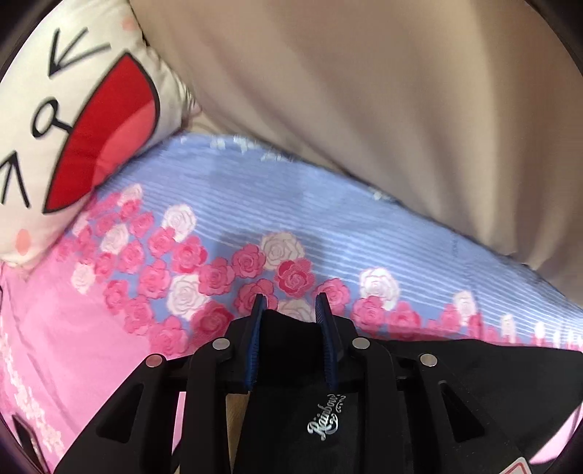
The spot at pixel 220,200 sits 21.1 centimeters from the camera.
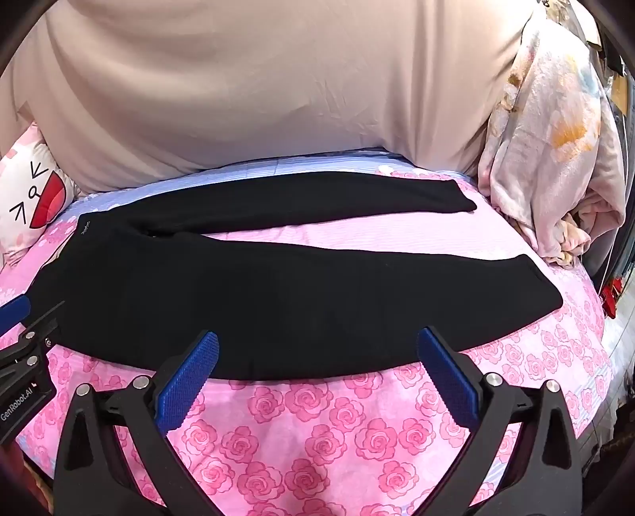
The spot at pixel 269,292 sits 24.9 centimeters from the camera.
